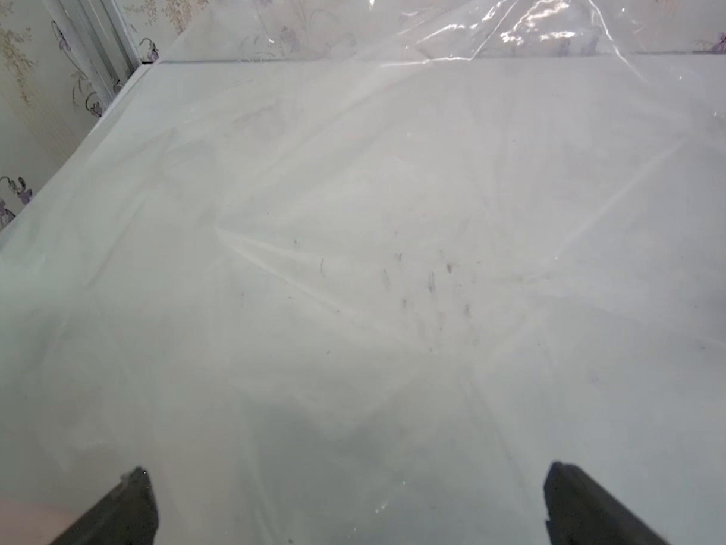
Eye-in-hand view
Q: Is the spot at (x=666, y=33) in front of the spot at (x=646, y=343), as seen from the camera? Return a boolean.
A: false
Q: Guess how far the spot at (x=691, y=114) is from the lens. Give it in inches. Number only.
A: 11.6
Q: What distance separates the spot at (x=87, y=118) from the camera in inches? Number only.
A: 15.7
